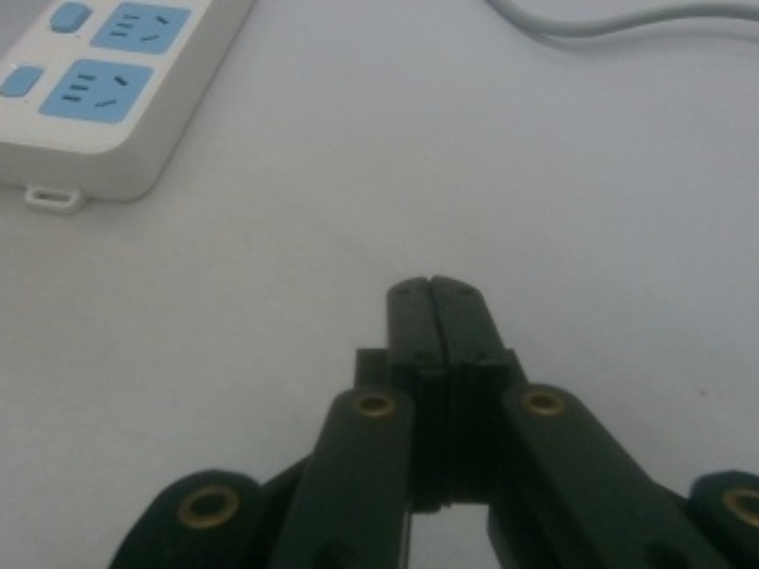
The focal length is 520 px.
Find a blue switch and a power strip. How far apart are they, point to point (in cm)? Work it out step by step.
Blue switch: at (60, 24), depth ≈ 22.0 cm
Power strip: at (72, 119), depth ≈ 19.3 cm
Difference across the image ≈ 5.4 cm
Depth difference = 22.0 - 19.3 = 2.7 cm
Distance = √(difference across the image² + depth difference²) = √(5.4² + 2.7²) = 6.0 cm
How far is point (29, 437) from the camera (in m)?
0.161
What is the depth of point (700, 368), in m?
0.180
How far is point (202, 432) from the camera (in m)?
0.164
